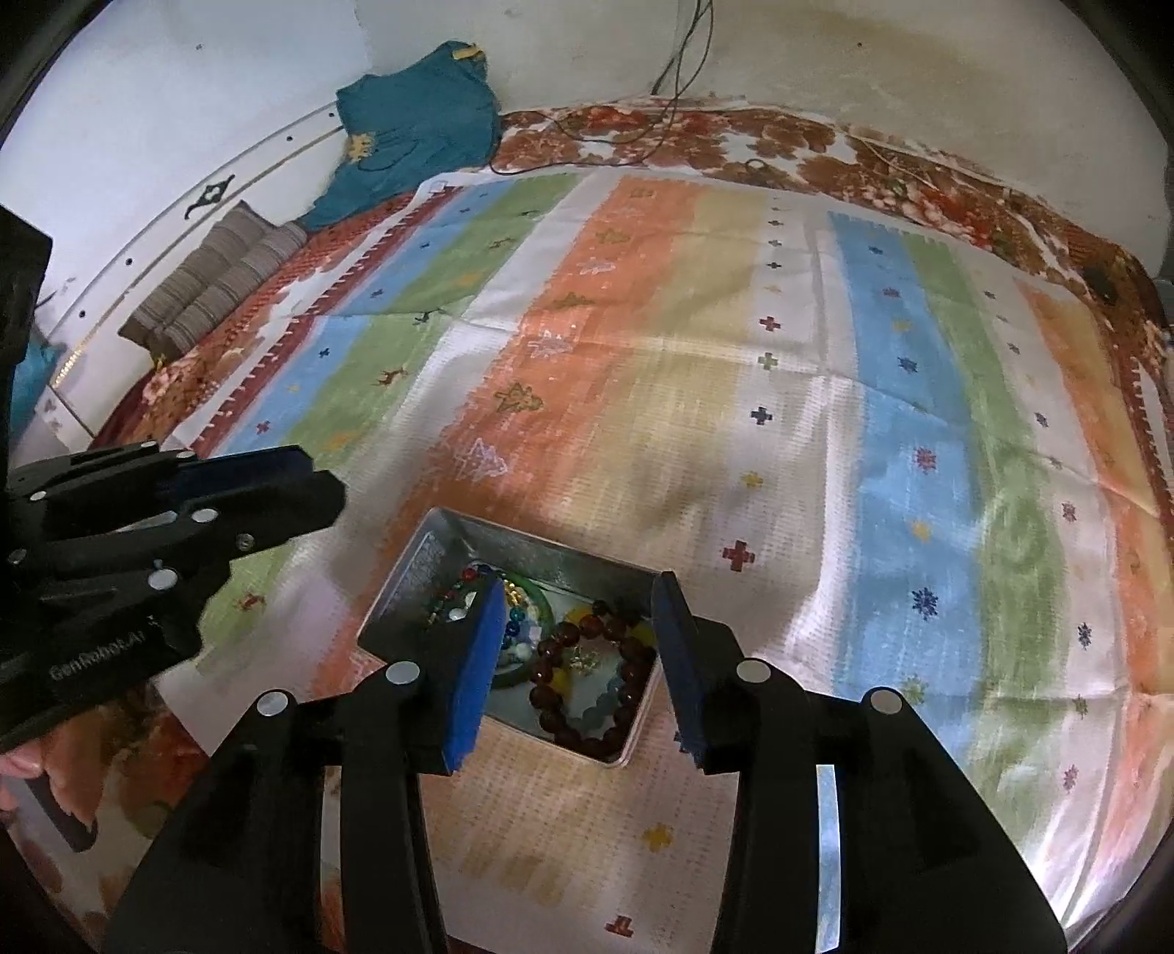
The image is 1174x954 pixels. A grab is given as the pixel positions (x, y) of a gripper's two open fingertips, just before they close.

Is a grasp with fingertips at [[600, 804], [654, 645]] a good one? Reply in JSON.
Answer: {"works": true}

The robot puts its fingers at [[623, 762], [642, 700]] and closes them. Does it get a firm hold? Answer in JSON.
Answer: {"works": false, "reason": "too_narrow"}

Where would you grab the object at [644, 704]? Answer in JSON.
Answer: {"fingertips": [[607, 711], [660, 750]]}

